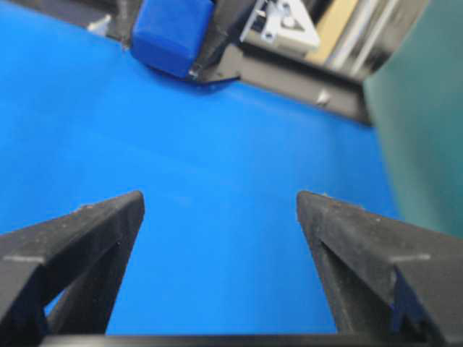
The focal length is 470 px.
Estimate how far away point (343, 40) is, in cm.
226.0
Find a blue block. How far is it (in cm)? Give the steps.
Position in the image: (171, 27)
Edge pixels: (138, 19), (202, 41)
Span in pixels = sqrt((202 - 138)^2 + (41 - 19)^2) = 68 px
Real span ≈ 3.8 cm
Depth = focal length * real span / span in pixels = 470 * 3.8 / 68 = 26.3 cm
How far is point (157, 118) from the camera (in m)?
0.633
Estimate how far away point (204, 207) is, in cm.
55.1
